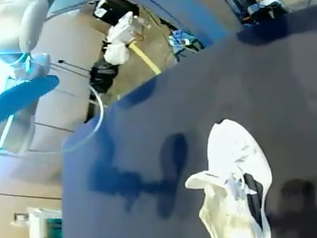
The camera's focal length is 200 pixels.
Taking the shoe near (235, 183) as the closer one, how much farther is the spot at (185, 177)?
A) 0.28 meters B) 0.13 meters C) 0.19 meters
C
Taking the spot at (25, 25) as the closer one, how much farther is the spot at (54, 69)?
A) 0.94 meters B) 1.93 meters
B
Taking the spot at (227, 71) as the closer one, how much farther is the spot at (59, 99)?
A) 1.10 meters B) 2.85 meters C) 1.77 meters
C
